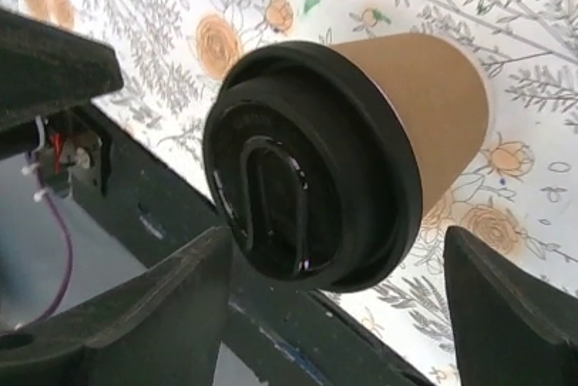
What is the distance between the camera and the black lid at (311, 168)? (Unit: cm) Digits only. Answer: 16.7
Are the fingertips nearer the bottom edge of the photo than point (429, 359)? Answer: no
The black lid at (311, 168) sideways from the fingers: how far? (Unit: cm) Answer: 0.8 left
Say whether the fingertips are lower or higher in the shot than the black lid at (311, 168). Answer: lower
